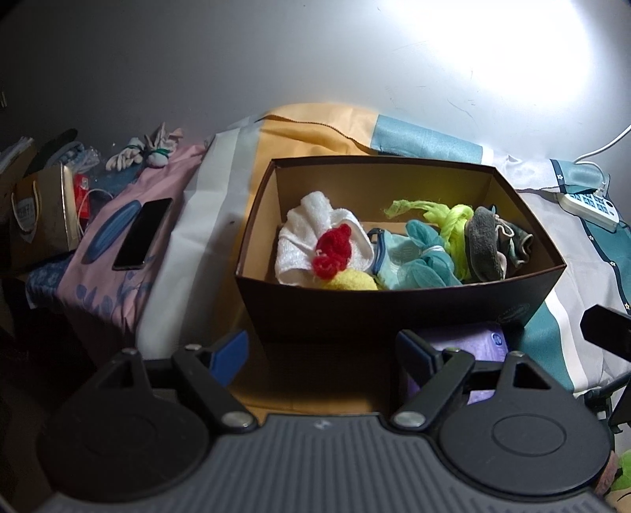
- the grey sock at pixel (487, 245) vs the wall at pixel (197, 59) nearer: grey sock
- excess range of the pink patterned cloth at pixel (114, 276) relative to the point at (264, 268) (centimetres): 7
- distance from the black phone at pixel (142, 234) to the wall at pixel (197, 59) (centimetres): 41
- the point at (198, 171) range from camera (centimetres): 46
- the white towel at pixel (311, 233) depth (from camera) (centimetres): 36
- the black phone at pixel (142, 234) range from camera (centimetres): 45
